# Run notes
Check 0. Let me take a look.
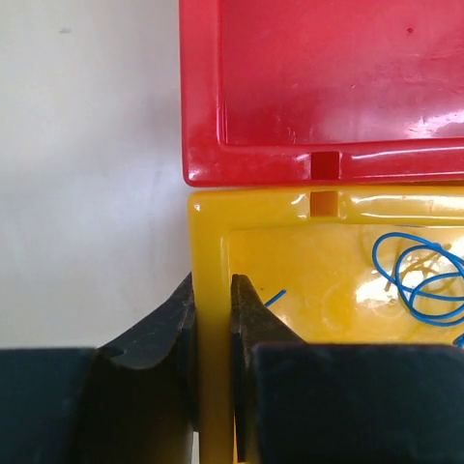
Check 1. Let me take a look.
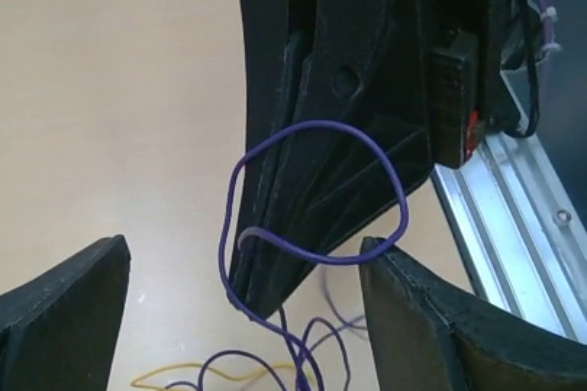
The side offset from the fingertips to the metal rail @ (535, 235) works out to 19.9 cm right.
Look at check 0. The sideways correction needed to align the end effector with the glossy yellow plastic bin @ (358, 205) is 3.7 cm right.
